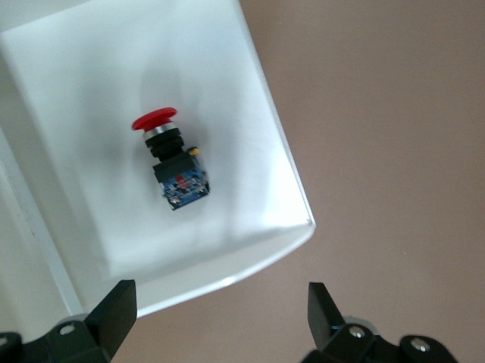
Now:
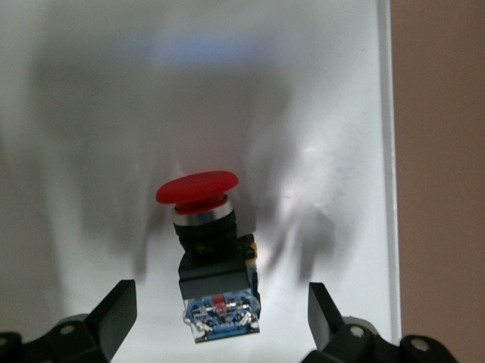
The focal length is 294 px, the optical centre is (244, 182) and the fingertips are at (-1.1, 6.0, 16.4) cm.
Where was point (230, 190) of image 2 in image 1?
[174, 118]
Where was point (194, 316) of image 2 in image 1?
[167, 192]
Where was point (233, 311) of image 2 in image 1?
[189, 184]
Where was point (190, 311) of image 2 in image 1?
[164, 190]
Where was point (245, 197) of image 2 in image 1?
[188, 126]
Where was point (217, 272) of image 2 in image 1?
[174, 161]
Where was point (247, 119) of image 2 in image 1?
[175, 85]
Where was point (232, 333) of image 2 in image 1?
[192, 198]
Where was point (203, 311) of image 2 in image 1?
[172, 188]
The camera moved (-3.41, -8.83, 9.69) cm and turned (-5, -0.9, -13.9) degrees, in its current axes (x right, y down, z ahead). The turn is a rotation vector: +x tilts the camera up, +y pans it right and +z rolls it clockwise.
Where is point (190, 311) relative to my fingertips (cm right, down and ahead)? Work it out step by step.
In image 1: (164, 190)
Lens distortion: small
With the camera's turn undone = (164, 190) rotated by (5, 0.9, 13.9) degrees = (172, 146)
Shift in y = 146 − 311 = -165 px
Pixels from centre = 146 − 182 = -36 px
Depth = (focal length × move down − pixels from centre × move ahead) / shift = (294 × (-8.83) − (-36) × 9.69) / (-165) = (-2596.02 − (-348.84)) / (-165) = -2247.18 / (-165) = 13.6 cm
Right of the camera = (x − centre x) × depth / focal length = (190 − 244) × 13.6 / 294 = -2.5 cm
Down from the camera = (y − centre y) × depth / focal length = (311 − 182) × 13.6 / 294 = 6.0 cm
From the fingertips = (right, down, depth) − fingertips = (-2.5, 6.0, 13.6) − (-1.1, 6.0, 16.4) = (-1.4, 0.0, -2.8) cm
Between the fingers? maybe
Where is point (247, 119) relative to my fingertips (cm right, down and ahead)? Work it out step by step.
In image 1: (175, 85)
Lens distortion: small
With the camera's turn undone = (175, 85) rotated by (5, 0.9, 13.9) degrees = (207, 42)
Shift in y = 42 − 119 = -77 px
Pixels from centre = 42 − 182 = -140 px
Depth = (focal length × move down − pixels from centre × move ahead) / shift = (294 × (-8.83) − (-140) × 9.69) / (-77) = (-2596.02 − (-1356.6)) / (-77) = -1239.42 / (-77) = 16.1 cm
Right of the camera = (x − centre x) × depth / focal length = (247 − 244) × 16.1 / 294 = 0.2 cm
Down from the camera = (y − centre y) × depth / focal length = (119 − 182) × 16.1 / 294 = -3.5 cm
From the fingertips = (right, down, depth) − fingertips = (0.2, -3.5, 16.1) − (-1.1, 6.0, 16.4) = (1.3, -9.5, -0.3) cm
Between the fingers? no
